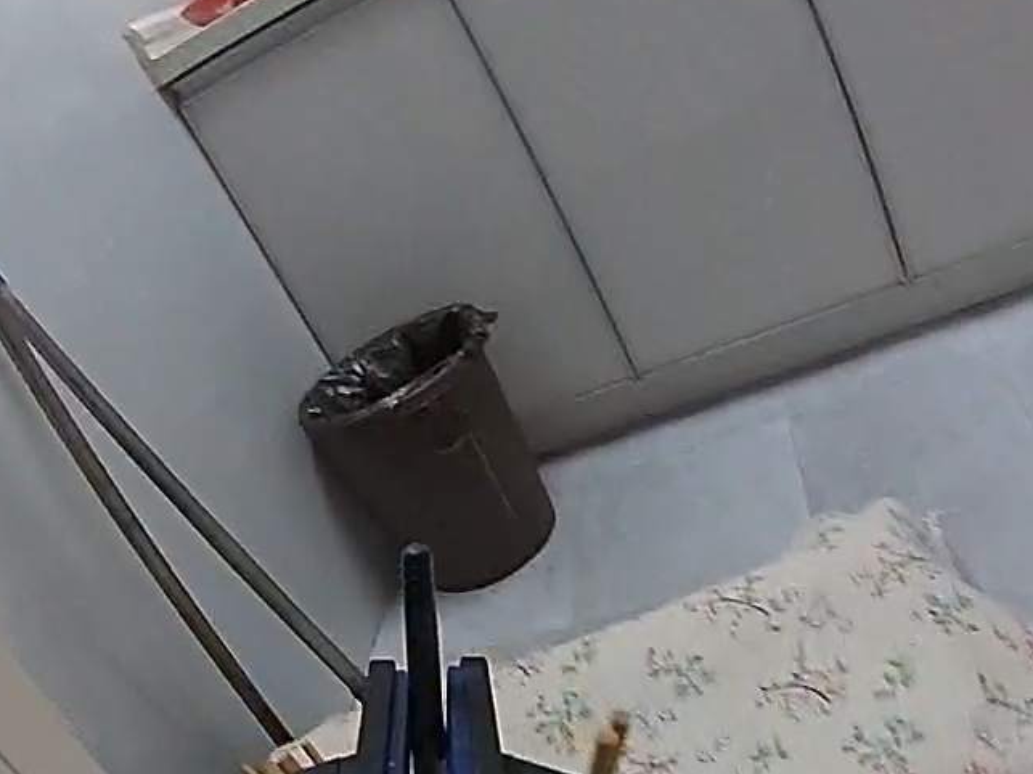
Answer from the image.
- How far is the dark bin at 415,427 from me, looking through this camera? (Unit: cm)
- 117.2 cm
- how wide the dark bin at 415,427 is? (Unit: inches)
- 8.9 in
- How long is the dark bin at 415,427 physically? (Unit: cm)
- 36.2 cm
